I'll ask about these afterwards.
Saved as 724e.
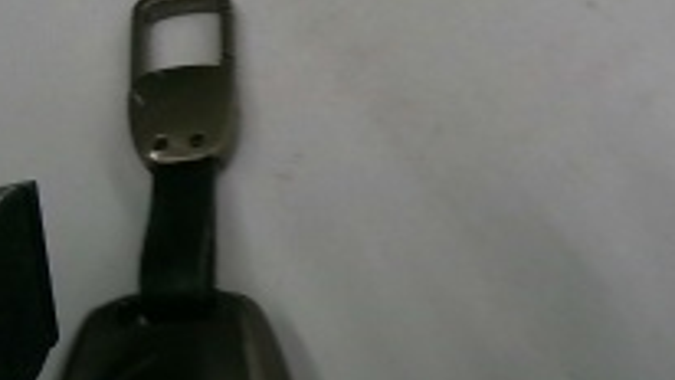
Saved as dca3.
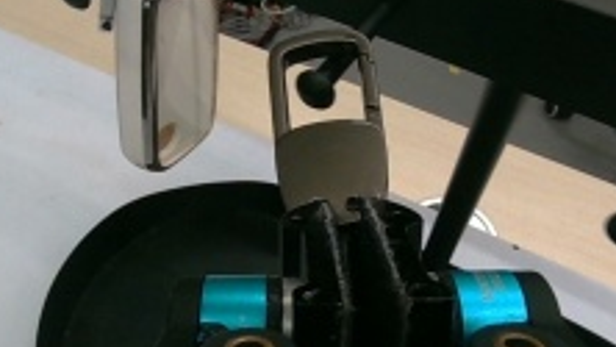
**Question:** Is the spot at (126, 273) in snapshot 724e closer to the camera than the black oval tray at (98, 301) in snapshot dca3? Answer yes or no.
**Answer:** Yes.

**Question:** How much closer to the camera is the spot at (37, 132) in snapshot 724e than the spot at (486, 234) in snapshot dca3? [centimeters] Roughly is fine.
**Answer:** 19 cm.

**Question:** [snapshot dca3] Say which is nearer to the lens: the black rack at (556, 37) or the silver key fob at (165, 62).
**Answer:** The black rack.

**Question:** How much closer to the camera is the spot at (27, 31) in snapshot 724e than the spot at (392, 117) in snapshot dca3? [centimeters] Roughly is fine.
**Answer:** 25 cm.

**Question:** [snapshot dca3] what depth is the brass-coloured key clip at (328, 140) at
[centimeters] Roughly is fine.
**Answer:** 10 cm.

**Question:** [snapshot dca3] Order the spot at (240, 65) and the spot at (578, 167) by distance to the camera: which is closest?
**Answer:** The spot at (240, 65).

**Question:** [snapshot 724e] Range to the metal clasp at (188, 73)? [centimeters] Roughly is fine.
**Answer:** 13 cm.

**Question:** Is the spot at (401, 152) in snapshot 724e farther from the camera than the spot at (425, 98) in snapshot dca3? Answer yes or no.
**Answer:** No.

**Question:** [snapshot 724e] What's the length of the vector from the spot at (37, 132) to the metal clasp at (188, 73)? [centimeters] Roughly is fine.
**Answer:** 3 cm.

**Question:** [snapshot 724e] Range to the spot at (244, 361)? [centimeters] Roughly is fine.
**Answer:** 10 cm.

